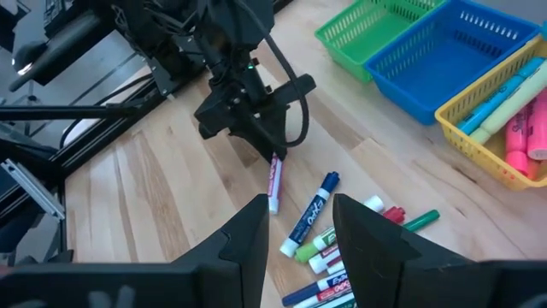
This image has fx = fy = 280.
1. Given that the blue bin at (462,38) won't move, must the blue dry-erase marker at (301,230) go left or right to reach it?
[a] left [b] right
[b]
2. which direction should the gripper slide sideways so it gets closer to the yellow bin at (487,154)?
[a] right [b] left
[a]
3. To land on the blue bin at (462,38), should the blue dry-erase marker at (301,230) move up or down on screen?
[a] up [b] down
[a]
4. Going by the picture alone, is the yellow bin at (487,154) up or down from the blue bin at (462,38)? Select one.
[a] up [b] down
[b]
